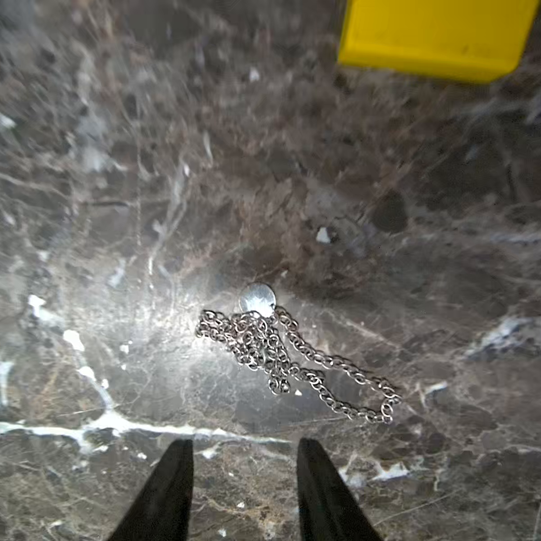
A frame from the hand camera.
gap fingertips the yellow block (centimeters): 14.6
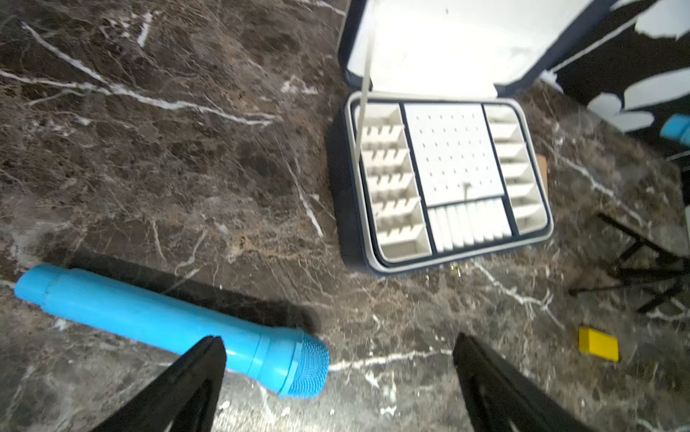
gap fingertips the box at (x=437, y=188) (centimeters): 18.6
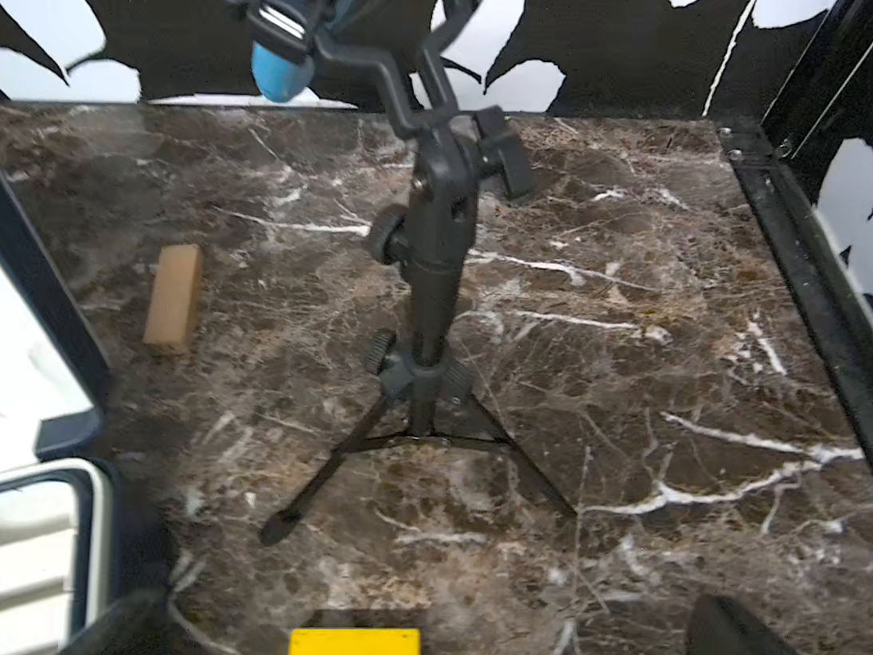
gap fingertips the small brown block (centimeters): 32.0
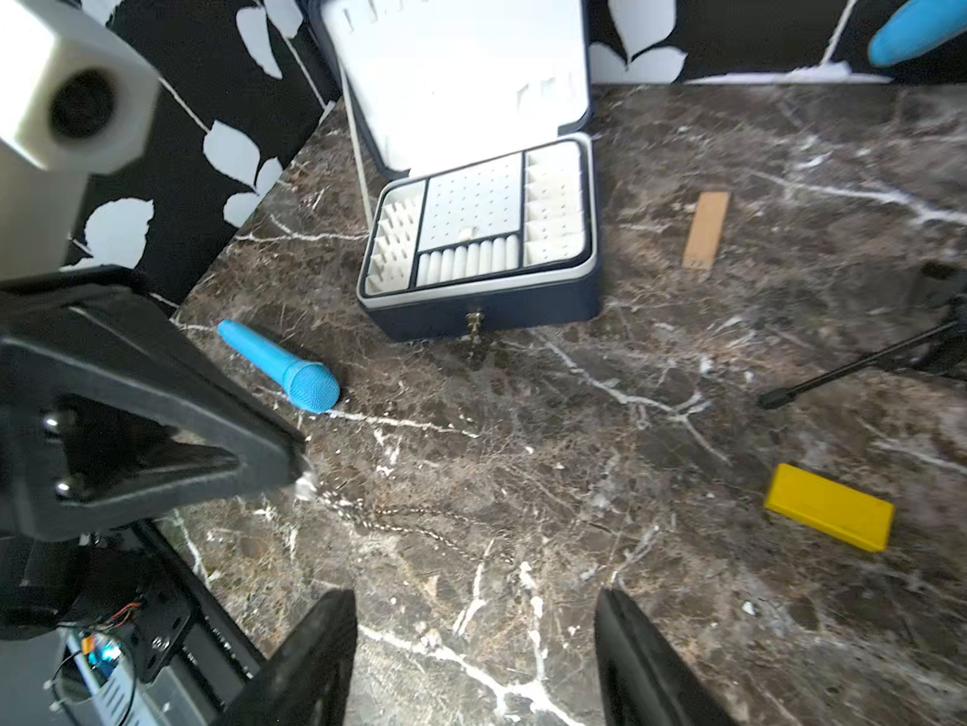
gap fingertips the small yellow block at (x=851, y=515) (centimeters): 29.0
